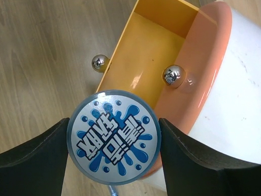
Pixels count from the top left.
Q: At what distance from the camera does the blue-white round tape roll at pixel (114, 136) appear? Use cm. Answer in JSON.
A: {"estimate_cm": 13.0}
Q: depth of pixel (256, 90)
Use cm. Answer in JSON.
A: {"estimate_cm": 16.6}
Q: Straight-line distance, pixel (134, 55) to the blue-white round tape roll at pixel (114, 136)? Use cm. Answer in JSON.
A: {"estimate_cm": 19.7}
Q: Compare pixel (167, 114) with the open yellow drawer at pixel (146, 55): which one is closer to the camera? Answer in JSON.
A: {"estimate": "pixel (167, 114)"}
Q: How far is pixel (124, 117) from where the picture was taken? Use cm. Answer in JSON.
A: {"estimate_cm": 13.1}
